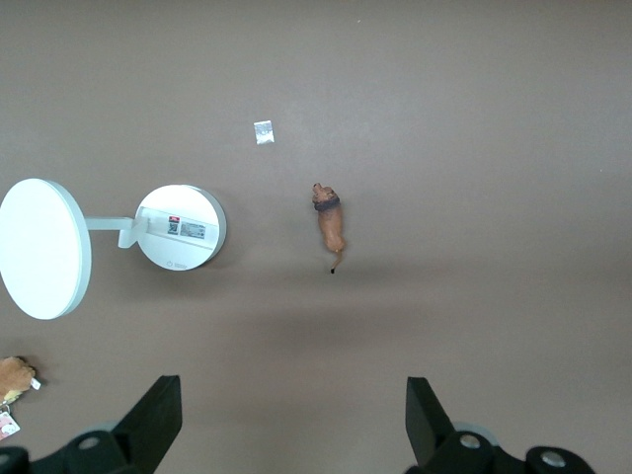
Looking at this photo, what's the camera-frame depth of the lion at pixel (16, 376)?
Approximately 0.561 metres.
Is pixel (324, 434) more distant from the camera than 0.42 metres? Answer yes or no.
yes
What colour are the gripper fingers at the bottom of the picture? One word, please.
Black
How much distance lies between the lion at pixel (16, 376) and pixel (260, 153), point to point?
~0.488 metres
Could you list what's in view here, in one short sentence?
There is a white device with two round parts, a small brown animal figure, a shiny piece of tape, a furry brown item with tags at the left edge, and two black gripper fingers.
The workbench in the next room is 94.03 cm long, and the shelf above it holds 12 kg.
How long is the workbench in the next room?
94.03 cm
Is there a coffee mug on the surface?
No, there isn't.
